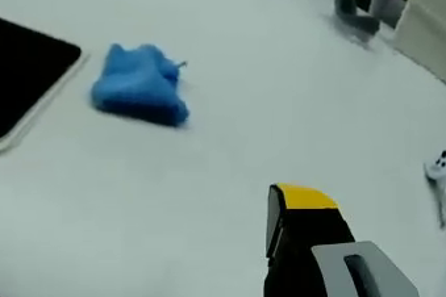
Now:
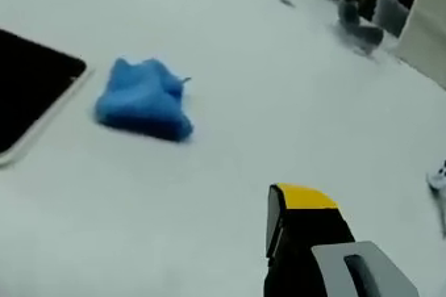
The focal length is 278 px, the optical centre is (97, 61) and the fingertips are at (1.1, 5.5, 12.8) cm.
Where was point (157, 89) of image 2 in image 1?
[154, 74]
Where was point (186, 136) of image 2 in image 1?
[182, 121]
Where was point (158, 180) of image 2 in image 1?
[155, 167]
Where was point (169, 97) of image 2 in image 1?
[165, 82]
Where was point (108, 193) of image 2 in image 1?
[105, 180]
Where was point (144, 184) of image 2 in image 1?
[140, 171]
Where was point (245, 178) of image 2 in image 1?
[242, 166]
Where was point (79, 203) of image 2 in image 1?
[76, 189]
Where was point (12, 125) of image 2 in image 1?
[8, 111]
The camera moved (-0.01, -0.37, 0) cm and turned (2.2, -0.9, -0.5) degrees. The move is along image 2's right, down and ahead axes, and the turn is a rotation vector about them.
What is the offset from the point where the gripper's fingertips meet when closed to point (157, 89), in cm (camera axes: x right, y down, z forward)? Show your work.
Same point in image 1: (154, 74)
Lens distortion: small
Corrected for the turn = (154, 74) rotated by (-2.2, 0.9, 0.5) degrees = (159, 85)
Parallax in y = 85 - 89 = -4 px, too small to triangulate
Estimated depth ≈ 24.9 cm
Right of the camera ≈ 5.5 cm
Down from the camera ≈ 2.6 cm
From the fingertips = (right, down, depth) - fingertips = (5.5, 2.6, 24.9) - (1.1, 5.5, 12.8) = (4.4, -2.9, 12.1) cm
Is that point where the fingertips would close? no
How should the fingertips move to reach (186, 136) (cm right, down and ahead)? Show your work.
Same point in image 1: (182, 121)
Lens distortion: small
Corrected for the turn = (182, 121) rotated by (-2.2, 0.9, 0.5) degrees = (187, 133)
Parallax in y = 133 - 136 = -3 px, too small to triangulate
Estimated depth ≈ 23.5 cm
Right of the camera ≈ 8.0 cm
Down from the camera ≈ 6.7 cm
From the fingertips = (right, down, depth) - fingertips = (8.0, 6.7, 23.5) - (1.1, 5.5, 12.8) = (6.9, 1.2, 10.7) cm
Is that point where the fingertips would close? no
